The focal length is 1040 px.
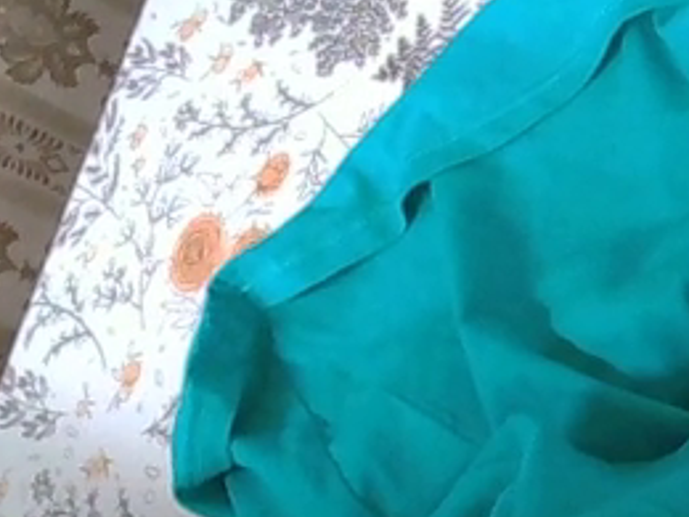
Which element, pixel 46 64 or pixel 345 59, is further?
pixel 46 64

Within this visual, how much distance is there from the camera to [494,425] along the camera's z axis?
0.974 feet

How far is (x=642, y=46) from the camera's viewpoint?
1.117 feet

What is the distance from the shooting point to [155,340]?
1.637ft

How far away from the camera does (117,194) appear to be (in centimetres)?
57.1

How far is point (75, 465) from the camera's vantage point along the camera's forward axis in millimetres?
512

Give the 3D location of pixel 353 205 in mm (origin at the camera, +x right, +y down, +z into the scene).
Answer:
(4, -19, 404)

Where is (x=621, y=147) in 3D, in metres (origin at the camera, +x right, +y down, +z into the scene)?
(0.090, -0.036, 0.338)

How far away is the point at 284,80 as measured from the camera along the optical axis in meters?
0.50

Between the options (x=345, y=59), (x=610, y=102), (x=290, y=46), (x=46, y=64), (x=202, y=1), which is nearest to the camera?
(x=610, y=102)

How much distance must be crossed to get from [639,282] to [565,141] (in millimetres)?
86

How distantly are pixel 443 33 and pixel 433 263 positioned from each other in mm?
103

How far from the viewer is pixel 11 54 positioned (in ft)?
2.17

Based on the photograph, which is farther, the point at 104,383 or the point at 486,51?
the point at 104,383

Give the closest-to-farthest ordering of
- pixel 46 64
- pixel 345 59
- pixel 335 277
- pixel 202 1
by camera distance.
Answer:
pixel 335 277 → pixel 345 59 → pixel 202 1 → pixel 46 64

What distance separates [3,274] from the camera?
673 mm

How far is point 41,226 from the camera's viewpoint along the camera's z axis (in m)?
0.69

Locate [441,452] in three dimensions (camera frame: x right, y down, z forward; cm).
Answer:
(3.1, 6.2, 32.7)

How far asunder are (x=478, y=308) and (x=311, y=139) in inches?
6.54

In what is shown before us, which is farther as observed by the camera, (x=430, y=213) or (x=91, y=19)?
(x=91, y=19)

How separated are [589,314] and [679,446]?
5.2cm

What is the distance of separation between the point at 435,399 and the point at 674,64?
0.432 ft

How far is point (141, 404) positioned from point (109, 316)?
0.06 metres
